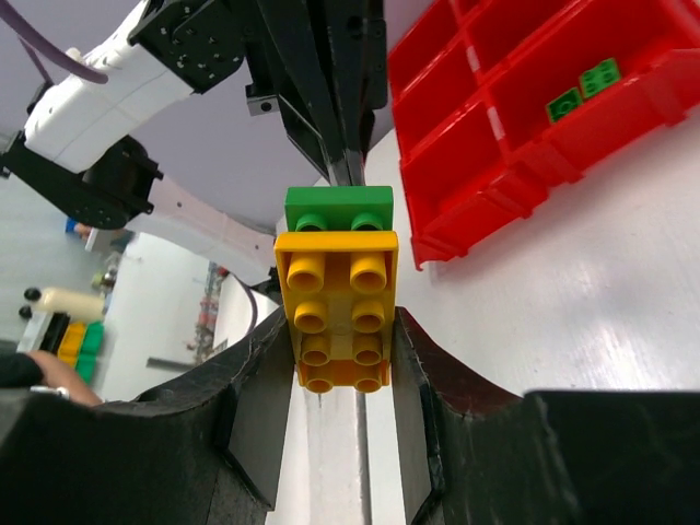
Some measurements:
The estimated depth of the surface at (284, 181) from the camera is 911 mm.
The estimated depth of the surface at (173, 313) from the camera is 2444 mm.
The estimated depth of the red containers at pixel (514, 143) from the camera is 412 mm.
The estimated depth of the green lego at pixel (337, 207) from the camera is 117 mm.
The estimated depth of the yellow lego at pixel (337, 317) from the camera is 124 mm.
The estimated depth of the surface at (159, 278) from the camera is 2519 mm.
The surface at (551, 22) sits 402 mm from the camera.
